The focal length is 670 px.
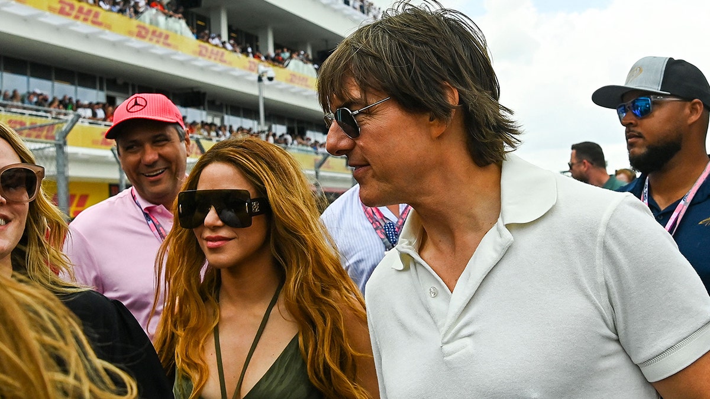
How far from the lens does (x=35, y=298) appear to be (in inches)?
39.9

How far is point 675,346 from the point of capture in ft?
5.30

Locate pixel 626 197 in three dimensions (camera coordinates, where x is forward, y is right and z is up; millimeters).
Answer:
(1716, 700, 5)

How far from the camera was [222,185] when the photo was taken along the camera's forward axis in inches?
111

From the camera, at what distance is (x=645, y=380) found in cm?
171

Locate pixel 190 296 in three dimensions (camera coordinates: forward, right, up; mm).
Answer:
(2867, -706, -417)

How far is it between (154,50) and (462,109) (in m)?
22.9

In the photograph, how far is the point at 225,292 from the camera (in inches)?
114

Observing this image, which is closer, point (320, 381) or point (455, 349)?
point (455, 349)

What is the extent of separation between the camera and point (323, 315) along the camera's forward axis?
2.77m

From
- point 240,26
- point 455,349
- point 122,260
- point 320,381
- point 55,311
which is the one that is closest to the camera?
point 55,311

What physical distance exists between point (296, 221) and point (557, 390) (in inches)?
57.5

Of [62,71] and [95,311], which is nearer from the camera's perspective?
[95,311]

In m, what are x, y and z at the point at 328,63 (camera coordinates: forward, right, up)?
(2.00, -0.08, 0.41)

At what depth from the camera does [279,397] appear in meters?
2.51

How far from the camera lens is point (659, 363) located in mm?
1631

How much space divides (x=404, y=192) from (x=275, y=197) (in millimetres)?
1019

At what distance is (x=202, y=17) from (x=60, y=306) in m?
30.3

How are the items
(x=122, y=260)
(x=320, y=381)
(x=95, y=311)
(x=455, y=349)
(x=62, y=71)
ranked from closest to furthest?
1. (x=455, y=349)
2. (x=95, y=311)
3. (x=320, y=381)
4. (x=122, y=260)
5. (x=62, y=71)

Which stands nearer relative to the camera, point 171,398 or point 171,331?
point 171,398

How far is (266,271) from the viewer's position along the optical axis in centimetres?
289

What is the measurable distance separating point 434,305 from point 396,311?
0.16 metres

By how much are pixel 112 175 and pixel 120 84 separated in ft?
19.0
